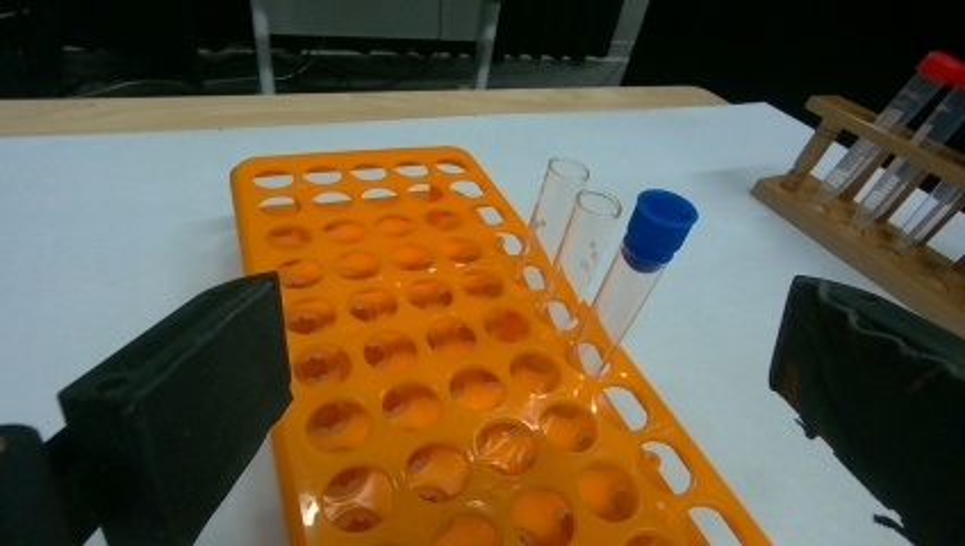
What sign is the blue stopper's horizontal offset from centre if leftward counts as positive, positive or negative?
negative
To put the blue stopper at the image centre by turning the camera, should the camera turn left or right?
right
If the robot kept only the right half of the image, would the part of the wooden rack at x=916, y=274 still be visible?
yes
